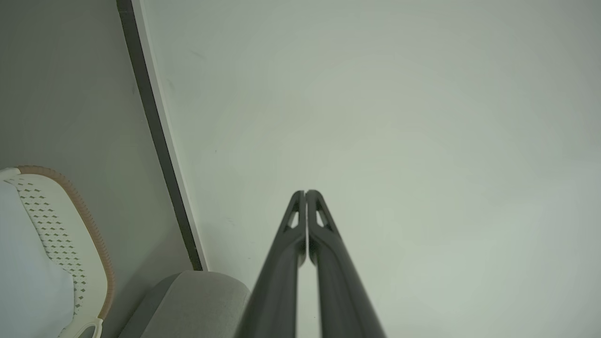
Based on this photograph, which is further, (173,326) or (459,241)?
(459,241)

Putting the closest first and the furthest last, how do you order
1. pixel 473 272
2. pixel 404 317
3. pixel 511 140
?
1. pixel 511 140
2. pixel 473 272
3. pixel 404 317

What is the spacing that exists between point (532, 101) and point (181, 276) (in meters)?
1.156

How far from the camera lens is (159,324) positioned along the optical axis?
0.560 meters

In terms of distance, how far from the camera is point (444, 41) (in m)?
0.569

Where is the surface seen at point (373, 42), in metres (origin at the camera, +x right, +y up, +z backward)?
(0.184, 0.353, -0.581)

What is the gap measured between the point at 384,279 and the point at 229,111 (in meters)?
0.907

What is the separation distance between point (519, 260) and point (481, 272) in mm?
149

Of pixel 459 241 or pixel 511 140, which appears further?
pixel 459 241

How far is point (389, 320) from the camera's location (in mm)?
1105

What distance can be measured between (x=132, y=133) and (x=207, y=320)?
554mm

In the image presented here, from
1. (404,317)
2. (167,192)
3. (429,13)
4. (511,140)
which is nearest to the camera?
(429,13)

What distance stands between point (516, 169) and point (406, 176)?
1.144 feet

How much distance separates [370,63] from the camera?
604 millimetres

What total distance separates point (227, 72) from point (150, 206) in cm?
48.6

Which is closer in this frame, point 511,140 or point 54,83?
point 54,83

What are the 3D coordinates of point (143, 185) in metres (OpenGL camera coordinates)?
(-0.484, -0.019, -0.691)

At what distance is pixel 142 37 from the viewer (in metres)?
0.580

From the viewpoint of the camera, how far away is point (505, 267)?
0.913m

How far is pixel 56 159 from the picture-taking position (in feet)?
1.420

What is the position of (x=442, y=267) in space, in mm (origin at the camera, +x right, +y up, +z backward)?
(581, -368, -930)

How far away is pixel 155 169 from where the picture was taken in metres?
0.739

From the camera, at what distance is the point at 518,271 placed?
36.13 inches
